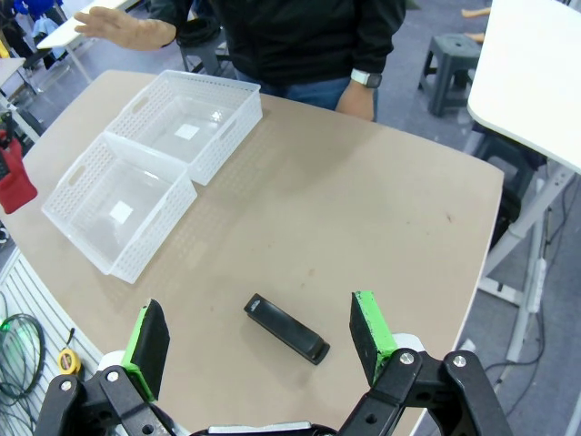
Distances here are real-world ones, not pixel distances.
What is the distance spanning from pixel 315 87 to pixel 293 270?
1.435ft

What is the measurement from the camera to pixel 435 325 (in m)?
0.39

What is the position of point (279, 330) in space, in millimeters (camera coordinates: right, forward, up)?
(-13, 387, -138)

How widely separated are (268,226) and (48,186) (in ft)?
2.02

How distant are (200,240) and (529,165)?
4.052 ft

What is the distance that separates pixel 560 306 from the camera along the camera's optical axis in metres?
1.11

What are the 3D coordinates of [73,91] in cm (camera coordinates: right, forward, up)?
(-215.0, 259.5, 126.6)

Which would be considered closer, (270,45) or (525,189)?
(270,45)

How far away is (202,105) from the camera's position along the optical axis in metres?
0.69

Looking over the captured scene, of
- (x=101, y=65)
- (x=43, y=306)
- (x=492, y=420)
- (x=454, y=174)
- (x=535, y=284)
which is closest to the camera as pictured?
(x=492, y=420)

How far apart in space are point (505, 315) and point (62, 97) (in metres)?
3.88

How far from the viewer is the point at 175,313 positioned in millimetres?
459

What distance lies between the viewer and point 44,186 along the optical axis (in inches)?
27.04

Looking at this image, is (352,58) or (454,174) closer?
(454,174)

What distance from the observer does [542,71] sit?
616mm

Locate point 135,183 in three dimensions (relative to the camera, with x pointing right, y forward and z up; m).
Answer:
(-0.309, 0.608, 0.070)

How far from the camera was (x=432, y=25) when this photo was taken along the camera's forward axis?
2315mm

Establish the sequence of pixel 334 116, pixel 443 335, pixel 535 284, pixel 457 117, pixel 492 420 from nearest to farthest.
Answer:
pixel 492 420
pixel 443 335
pixel 334 116
pixel 535 284
pixel 457 117

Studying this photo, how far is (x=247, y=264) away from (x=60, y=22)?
3.90m

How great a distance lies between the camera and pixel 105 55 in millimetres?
3000

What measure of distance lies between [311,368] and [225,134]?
1.308 ft

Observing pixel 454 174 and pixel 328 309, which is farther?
pixel 454 174

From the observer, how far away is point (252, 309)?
1.334 feet
